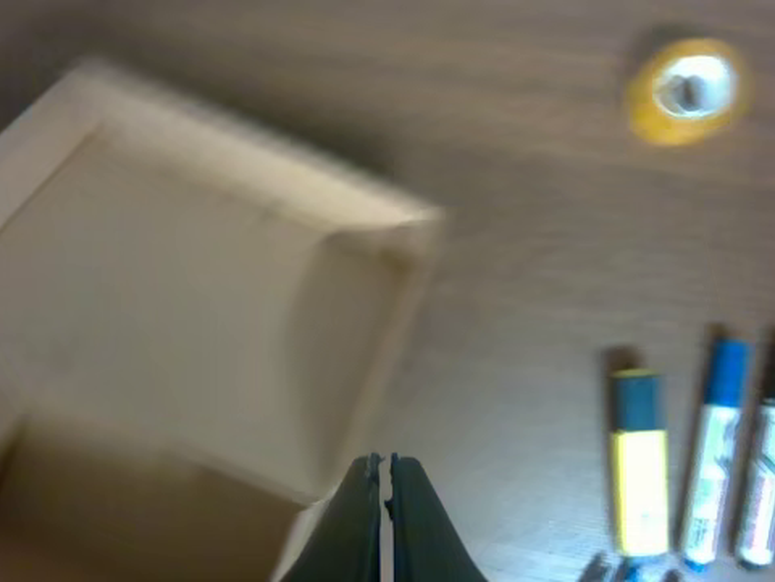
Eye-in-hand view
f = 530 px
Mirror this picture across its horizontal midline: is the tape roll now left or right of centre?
Right.
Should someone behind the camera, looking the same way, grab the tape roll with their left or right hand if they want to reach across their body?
Left.
